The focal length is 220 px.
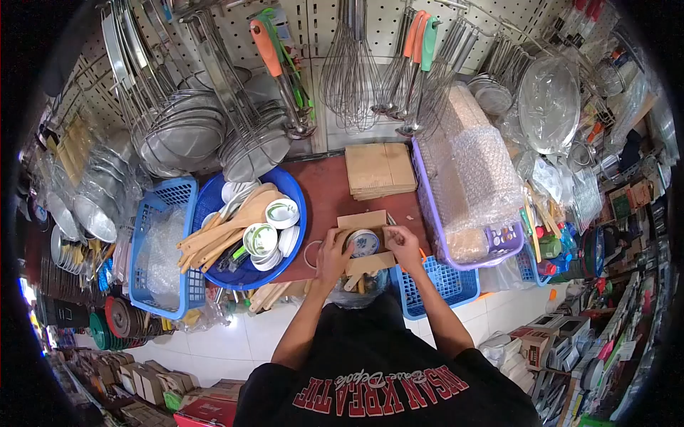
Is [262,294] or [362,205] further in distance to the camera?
[262,294]

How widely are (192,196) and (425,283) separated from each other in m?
0.652

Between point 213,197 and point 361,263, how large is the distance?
46.7cm

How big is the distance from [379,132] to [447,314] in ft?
2.118

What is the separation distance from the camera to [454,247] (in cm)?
54.6

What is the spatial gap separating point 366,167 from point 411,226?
22.9 cm

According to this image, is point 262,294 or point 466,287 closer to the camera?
point 262,294

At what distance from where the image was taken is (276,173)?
0.577 metres

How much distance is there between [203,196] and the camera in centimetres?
52.6

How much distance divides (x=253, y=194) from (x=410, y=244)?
16.42 inches

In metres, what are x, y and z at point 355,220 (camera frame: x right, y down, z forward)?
(0.012, 0.013, 0.559)

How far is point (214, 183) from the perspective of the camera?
1.789 ft

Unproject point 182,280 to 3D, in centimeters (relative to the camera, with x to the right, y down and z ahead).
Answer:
(-42.8, 16.6, 41.5)

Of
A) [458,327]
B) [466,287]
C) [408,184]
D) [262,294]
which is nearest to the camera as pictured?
[458,327]

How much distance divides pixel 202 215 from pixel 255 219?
0.606 ft

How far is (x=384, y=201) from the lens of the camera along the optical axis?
0.703 metres

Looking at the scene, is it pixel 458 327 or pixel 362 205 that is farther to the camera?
pixel 362 205

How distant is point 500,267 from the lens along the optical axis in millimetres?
923

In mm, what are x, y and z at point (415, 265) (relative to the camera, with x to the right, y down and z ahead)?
(154, 120, 495)

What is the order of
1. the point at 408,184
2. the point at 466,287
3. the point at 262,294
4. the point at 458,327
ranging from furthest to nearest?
the point at 466,287, the point at 262,294, the point at 408,184, the point at 458,327

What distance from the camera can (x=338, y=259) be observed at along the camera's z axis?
1.675 feet

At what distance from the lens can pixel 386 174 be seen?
0.658m

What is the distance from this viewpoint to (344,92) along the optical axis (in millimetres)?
477
